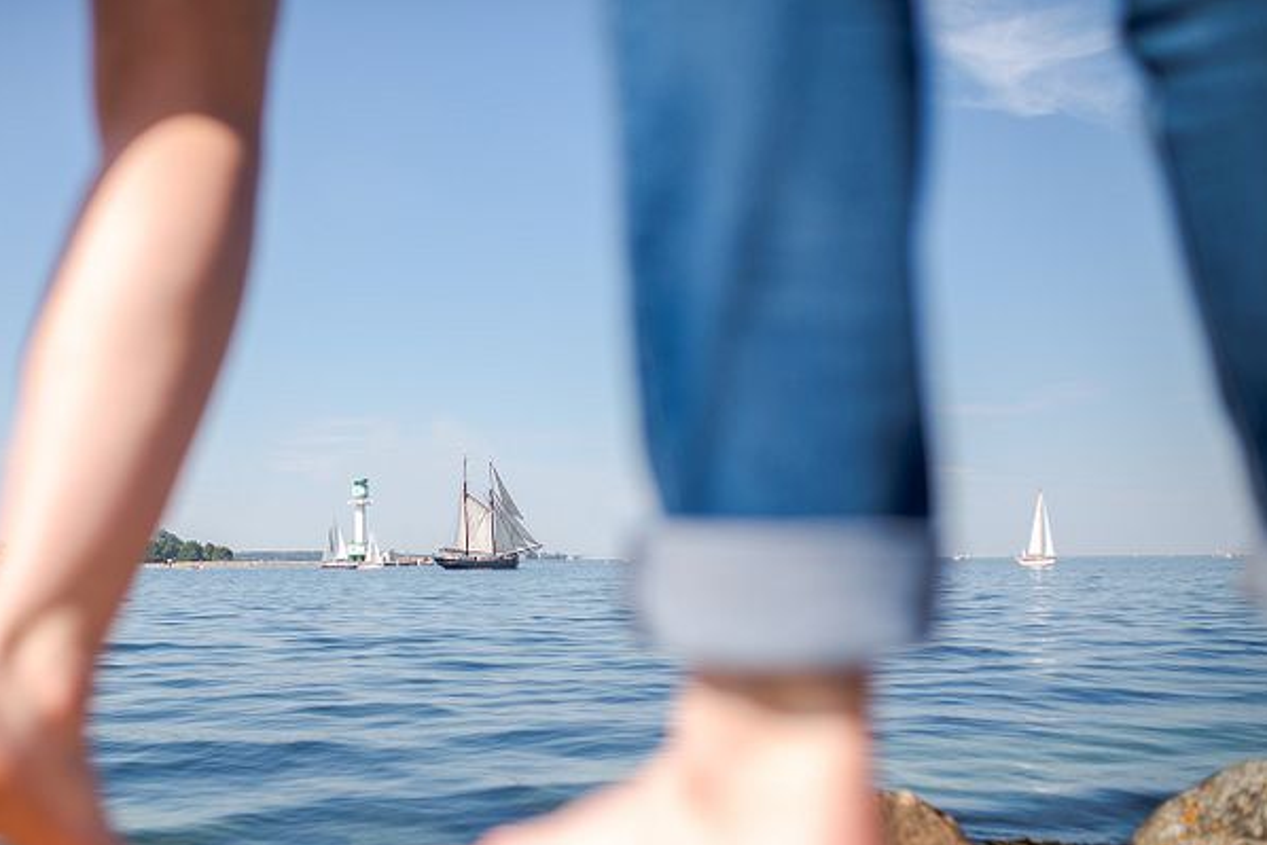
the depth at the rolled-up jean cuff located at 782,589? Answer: 80.3 centimetres
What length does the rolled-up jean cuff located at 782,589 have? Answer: 15.0 centimetres
